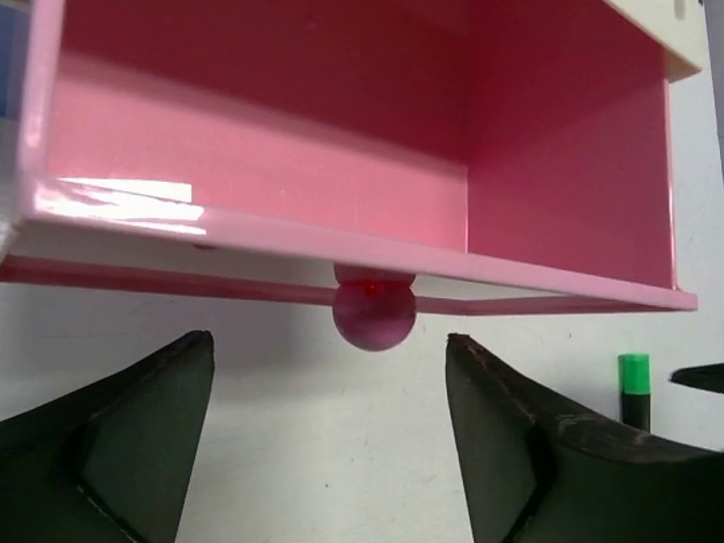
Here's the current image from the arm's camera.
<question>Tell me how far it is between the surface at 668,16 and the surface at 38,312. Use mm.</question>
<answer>210mm.</answer>
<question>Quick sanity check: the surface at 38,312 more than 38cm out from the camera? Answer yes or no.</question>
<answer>No.</answer>
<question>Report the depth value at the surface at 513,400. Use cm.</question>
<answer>9.4cm.</answer>
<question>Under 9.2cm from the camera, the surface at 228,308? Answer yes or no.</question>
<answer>No.</answer>
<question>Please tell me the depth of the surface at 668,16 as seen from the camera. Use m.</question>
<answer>0.137m.</answer>
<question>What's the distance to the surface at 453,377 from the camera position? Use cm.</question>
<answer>14.0cm.</answer>
